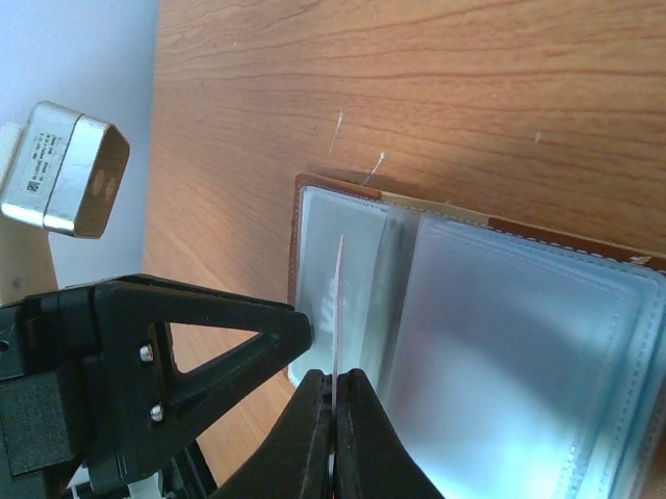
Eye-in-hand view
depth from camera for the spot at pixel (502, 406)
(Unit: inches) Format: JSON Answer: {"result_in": 3.9}
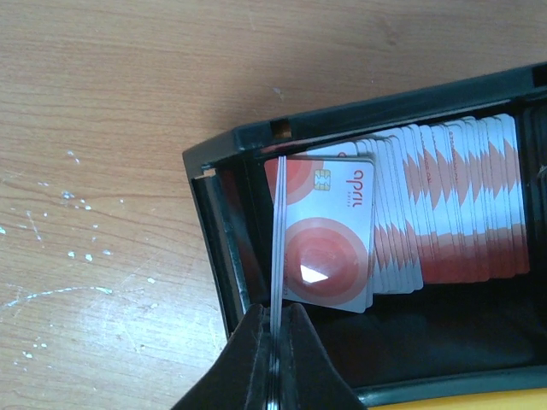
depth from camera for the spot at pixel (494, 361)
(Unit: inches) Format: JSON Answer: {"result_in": 5.3}
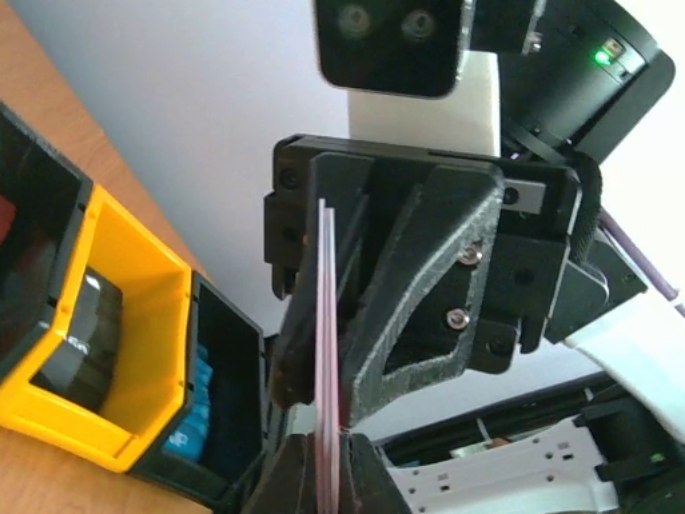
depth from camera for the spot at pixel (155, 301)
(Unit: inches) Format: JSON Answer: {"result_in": 18.0}
